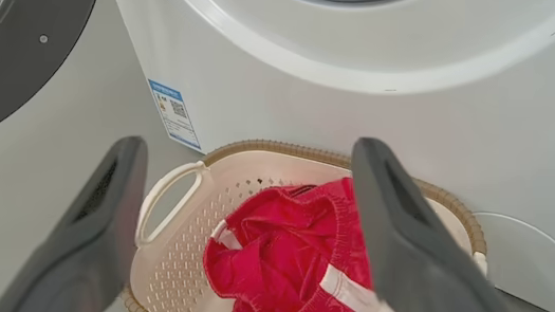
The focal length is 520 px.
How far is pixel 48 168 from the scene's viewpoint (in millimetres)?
792

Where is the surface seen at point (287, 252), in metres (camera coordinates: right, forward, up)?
(0.008, 0.495, -0.085)

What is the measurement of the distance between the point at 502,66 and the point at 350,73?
0.139 m

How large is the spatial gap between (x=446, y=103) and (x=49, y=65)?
0.373m

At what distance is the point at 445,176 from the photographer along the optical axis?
47.0 cm

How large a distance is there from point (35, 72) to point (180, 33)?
16.2 centimetres

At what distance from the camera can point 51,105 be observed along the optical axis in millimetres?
899

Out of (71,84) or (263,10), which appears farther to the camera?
(71,84)

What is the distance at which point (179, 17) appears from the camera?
548mm

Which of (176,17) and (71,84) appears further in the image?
(71,84)

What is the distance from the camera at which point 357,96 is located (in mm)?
467

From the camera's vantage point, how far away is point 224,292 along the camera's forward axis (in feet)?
1.593

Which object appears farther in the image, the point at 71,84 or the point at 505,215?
the point at 71,84

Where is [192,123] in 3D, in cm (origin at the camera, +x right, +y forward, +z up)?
(-11.3, 69.7, 4.4)

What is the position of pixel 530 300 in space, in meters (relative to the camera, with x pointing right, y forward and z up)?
(0.228, 0.517, -0.128)

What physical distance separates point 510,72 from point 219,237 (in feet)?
0.984

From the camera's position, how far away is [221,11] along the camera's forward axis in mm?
520

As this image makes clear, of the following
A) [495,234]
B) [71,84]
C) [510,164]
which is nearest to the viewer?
[510,164]

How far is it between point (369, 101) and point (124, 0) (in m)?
0.333

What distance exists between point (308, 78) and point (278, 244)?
156 millimetres

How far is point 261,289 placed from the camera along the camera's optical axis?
47.6 cm

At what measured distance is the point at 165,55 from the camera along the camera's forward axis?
0.620 m

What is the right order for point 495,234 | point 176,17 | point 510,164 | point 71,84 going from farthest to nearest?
1. point 71,84
2. point 176,17
3. point 495,234
4. point 510,164
